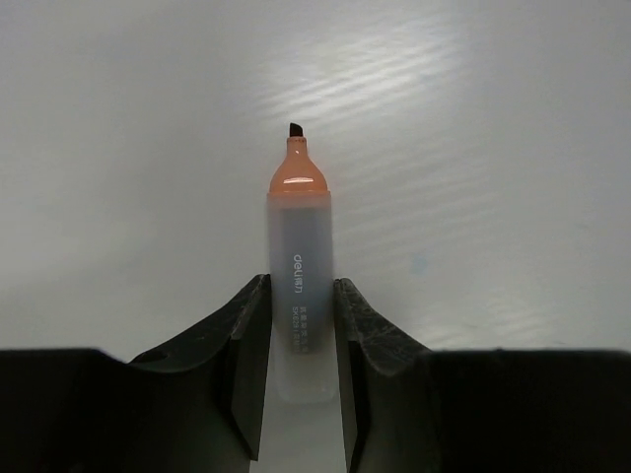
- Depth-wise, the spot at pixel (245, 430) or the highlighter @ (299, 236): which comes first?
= spot at pixel (245, 430)
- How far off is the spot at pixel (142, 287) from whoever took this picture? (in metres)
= 0.148
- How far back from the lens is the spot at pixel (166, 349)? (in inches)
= 3.1
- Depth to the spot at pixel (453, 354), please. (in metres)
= 0.034
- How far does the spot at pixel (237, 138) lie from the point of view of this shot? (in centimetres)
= 14.5
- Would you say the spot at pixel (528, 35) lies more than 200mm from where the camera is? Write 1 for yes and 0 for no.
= 0
